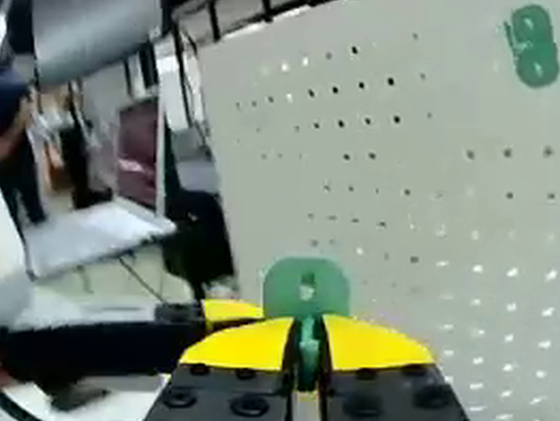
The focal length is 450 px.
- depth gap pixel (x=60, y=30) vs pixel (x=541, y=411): 536 millimeters
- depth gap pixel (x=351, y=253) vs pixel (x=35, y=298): 178 millimeters
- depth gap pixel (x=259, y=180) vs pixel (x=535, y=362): 170 millimeters
